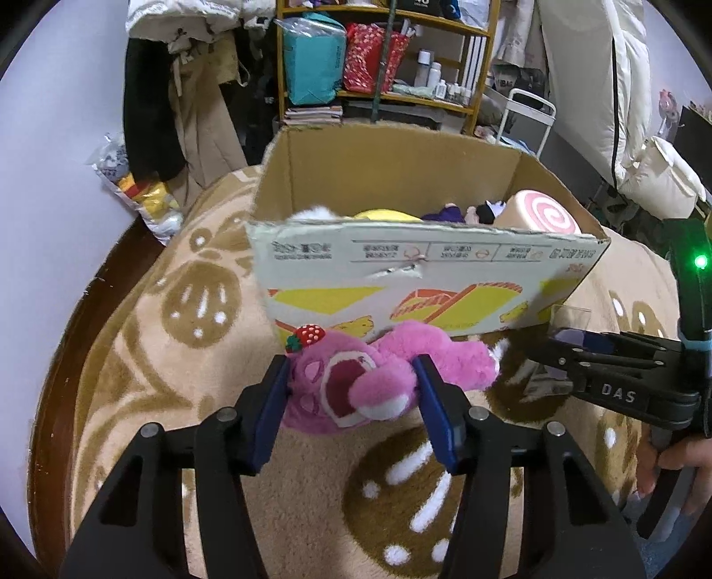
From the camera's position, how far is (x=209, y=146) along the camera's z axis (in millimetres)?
738

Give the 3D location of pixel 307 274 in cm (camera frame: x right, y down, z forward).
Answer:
(-2.1, -0.8, 12.9)

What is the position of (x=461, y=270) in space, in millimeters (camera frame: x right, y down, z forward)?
(58, -10, 137)

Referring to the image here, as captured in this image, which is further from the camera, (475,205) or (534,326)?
(475,205)

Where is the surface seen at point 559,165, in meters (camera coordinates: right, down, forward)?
(1.103, -0.665, 1.034)

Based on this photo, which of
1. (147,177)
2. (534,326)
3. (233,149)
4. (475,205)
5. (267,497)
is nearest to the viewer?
(267,497)

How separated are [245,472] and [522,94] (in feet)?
3.226

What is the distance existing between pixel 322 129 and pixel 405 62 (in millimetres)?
901

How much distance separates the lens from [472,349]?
0.404 feet

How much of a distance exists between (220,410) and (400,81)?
1.117 meters

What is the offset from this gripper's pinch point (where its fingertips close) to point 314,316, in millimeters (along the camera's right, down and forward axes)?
(-21, -20, 27)

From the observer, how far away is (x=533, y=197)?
16.0 centimetres

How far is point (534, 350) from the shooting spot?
16.4cm

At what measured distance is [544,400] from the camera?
17.7cm

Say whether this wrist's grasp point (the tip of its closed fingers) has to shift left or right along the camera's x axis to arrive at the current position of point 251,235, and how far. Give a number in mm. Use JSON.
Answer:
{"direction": "left", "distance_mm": 42}

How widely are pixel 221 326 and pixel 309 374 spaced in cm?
14.0

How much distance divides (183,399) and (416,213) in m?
0.277

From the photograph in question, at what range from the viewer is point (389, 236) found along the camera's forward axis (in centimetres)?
11.3

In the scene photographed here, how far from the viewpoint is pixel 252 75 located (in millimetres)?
706

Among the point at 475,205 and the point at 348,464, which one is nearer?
the point at 348,464

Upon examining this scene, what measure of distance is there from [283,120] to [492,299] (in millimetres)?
909

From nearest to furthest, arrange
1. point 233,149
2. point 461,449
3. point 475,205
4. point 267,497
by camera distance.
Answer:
point 461,449, point 267,497, point 475,205, point 233,149

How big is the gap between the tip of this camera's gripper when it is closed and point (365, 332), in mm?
50

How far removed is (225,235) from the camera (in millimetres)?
279

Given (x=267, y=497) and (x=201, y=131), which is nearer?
(x=267, y=497)

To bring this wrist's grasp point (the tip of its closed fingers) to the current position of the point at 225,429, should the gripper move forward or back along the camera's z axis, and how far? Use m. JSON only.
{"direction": "back", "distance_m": 0.063}

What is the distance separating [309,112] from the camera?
0.762 metres
